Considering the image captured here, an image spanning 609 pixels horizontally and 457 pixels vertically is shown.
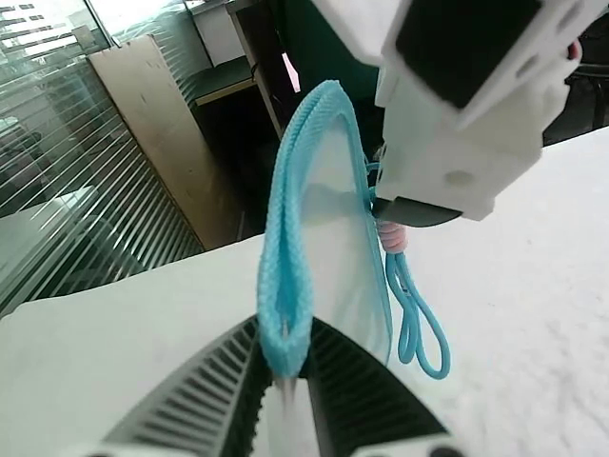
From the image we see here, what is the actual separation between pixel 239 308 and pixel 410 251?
0.182m

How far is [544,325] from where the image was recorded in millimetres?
305

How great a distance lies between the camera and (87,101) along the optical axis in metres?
1.130

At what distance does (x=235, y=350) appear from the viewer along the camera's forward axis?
109mm

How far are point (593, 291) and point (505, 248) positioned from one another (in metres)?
0.081

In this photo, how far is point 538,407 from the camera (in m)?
0.258

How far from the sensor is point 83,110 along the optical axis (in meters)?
1.110

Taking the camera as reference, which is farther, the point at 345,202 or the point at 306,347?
the point at 345,202

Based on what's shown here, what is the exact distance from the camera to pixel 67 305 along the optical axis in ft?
1.867

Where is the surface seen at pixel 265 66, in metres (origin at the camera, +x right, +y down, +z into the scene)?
(-0.132, -0.537, 1.424)

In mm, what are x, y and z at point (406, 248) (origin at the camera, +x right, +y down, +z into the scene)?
(101, 20, 429)

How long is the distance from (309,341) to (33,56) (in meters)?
1.176

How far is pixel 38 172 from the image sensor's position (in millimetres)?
941

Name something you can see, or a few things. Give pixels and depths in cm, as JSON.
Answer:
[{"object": "pouch", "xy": [286, 248], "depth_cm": 12.2}]

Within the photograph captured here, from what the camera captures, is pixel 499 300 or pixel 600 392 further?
pixel 499 300

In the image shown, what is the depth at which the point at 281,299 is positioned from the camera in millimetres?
118

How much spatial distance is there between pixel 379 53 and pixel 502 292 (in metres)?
0.271

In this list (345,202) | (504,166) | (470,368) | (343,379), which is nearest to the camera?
(343,379)
